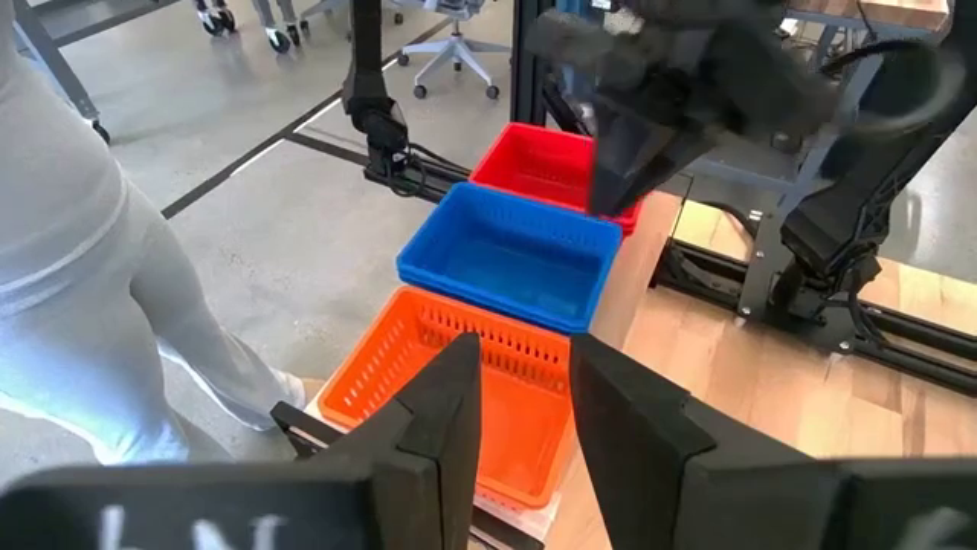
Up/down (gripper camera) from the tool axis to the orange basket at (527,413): down
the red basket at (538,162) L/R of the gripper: right
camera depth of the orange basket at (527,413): 35.5 cm
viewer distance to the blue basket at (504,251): 45.5 cm
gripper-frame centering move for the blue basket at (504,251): 0.4 cm right, 8.6 cm down
